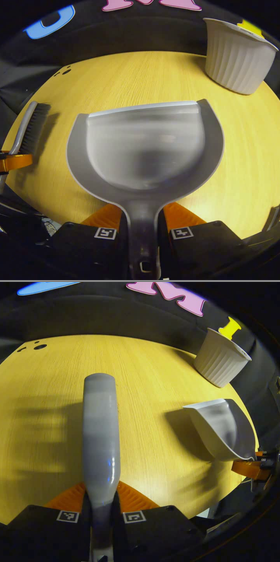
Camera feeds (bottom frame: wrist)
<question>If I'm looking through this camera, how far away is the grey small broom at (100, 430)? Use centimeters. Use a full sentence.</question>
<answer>Measured from the camera, the grey small broom at (100, 430) is 10.4 centimeters away.</answer>
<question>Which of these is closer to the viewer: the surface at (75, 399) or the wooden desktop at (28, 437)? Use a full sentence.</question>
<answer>For the surface at (75, 399) versus the wooden desktop at (28, 437), closer to the camera is the wooden desktop at (28, 437).</answer>
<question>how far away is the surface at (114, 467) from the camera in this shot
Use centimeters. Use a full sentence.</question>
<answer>From where the picture was taken, the surface at (114, 467) is about 9.8 centimeters away.</answer>
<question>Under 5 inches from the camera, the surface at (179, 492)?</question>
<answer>No.</answer>
